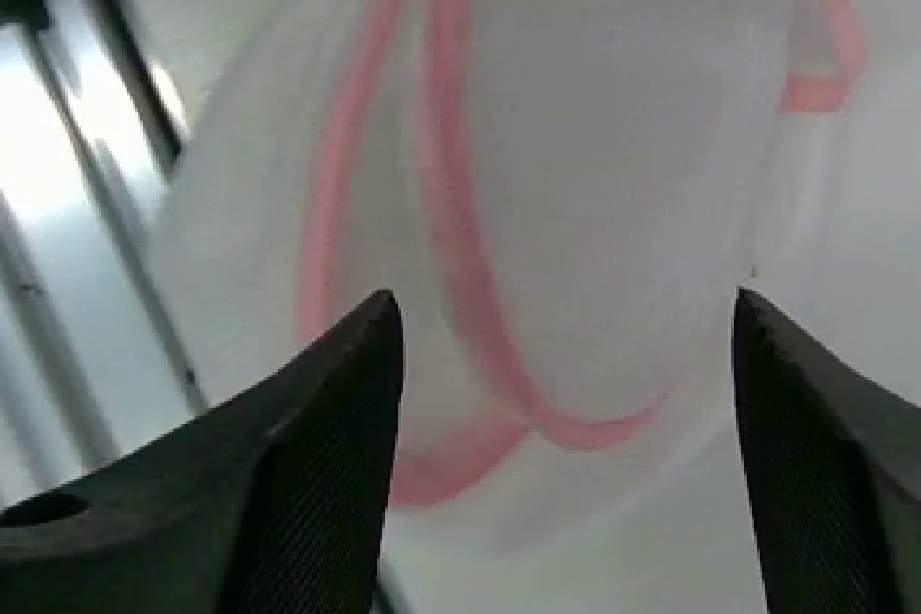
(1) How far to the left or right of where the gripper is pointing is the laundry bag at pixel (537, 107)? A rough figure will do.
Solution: Estimate: 8 mm left.
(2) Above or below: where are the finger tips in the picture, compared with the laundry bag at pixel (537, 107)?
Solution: In the picture, the finger tips are below the laundry bag at pixel (537, 107).
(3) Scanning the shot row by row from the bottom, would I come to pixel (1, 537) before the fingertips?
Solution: Yes.
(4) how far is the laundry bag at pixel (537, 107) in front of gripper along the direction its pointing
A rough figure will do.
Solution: 118 mm.
